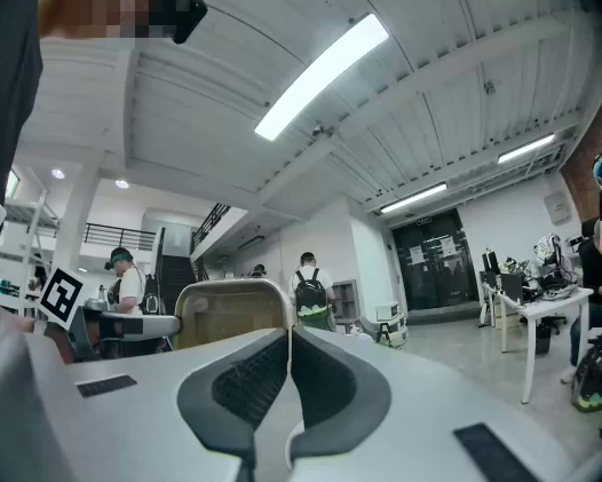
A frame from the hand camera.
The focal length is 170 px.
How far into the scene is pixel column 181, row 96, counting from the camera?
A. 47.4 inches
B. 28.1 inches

A. 47.4 inches

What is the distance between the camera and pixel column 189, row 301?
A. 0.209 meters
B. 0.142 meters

A. 0.209 meters

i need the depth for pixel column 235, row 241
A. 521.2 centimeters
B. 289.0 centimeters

A. 521.2 centimeters

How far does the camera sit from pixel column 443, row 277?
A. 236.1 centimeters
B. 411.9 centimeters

B. 411.9 centimeters

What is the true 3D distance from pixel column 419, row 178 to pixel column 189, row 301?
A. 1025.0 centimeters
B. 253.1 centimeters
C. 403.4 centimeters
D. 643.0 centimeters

C. 403.4 centimeters

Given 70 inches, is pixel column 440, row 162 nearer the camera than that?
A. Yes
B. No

B. No

